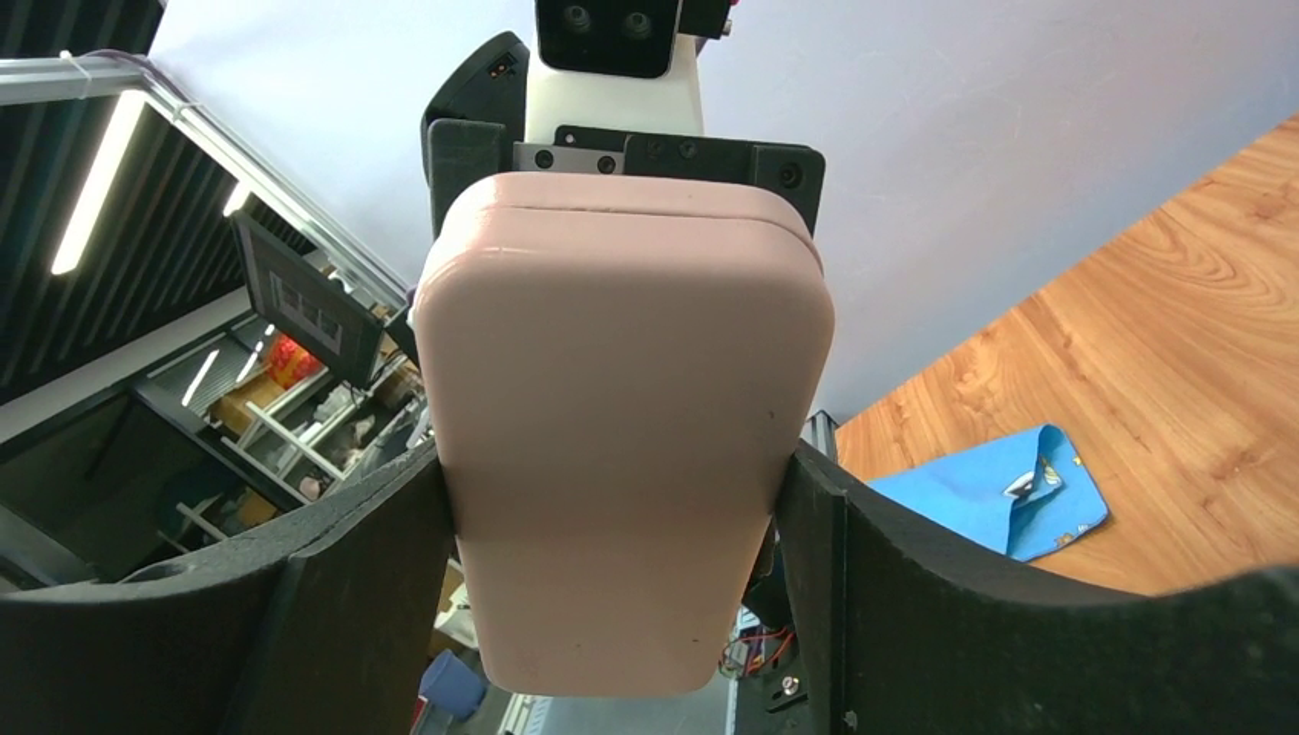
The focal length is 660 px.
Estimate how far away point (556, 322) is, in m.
0.102
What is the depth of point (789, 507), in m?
0.134
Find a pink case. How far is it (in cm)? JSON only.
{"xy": [624, 313], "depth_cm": 10.1}
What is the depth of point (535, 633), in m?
0.162
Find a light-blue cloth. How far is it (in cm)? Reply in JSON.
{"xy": [1013, 493], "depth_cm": 49.5}
